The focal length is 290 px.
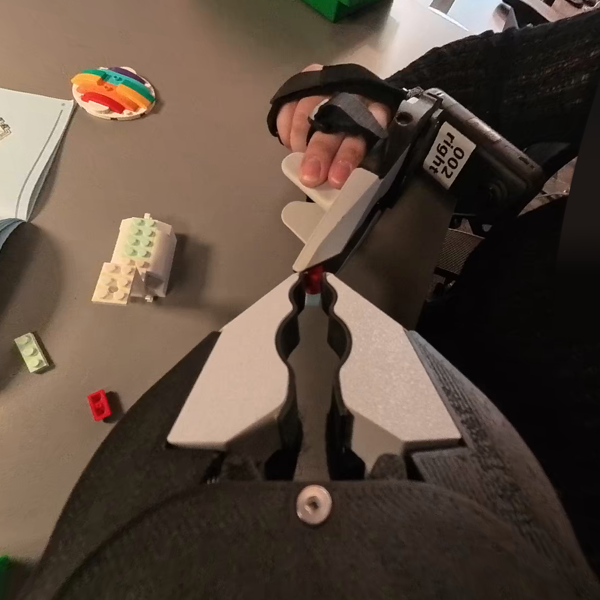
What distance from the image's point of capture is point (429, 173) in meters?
0.229

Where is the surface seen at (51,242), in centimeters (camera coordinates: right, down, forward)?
(-17.1, -3.8, 21.6)

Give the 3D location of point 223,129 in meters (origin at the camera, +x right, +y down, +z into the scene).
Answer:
(-0.070, -0.161, 0.290)

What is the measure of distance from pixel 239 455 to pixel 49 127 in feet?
1.040

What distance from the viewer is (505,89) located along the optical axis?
0.282m

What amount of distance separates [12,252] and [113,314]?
79 mm

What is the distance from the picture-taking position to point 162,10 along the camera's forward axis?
343 mm

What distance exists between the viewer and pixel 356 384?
7.6 centimetres

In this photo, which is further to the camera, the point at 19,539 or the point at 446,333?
the point at 446,333

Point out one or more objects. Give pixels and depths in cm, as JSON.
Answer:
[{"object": "grey worktop", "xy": [202, 153], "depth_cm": 27.3}, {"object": "rainbow", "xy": [113, 92], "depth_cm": 26.9}, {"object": "loose mint-green plate", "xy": [32, 351], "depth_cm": 18.3}, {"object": "open instruction booklet", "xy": [6, 160], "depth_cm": 23.1}, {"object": "loose red brick", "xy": [100, 405], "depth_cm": 17.6}]

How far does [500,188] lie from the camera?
191 mm

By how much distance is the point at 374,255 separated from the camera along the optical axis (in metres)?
0.261

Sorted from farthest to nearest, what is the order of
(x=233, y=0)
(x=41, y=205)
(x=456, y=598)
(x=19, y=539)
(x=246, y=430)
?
1. (x=233, y=0)
2. (x=41, y=205)
3. (x=19, y=539)
4. (x=246, y=430)
5. (x=456, y=598)

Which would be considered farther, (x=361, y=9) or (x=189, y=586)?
(x=361, y=9)

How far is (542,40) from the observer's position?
0.264 metres

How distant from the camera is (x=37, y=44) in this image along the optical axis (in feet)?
0.945

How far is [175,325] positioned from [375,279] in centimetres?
16.2

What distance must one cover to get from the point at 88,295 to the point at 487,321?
293 millimetres
